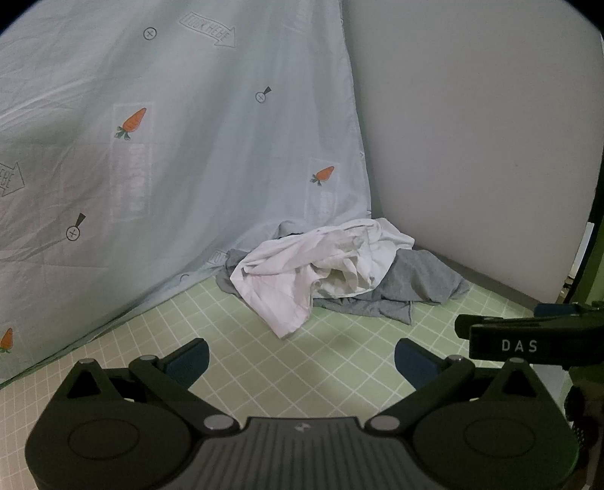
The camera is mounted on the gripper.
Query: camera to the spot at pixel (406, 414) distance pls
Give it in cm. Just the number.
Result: 6
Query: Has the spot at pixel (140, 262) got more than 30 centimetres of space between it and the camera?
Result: yes
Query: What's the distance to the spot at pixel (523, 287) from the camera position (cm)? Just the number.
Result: 52
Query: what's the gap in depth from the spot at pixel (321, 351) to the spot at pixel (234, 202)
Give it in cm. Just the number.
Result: 15
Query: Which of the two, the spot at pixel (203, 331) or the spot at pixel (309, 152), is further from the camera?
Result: spot at pixel (309, 152)
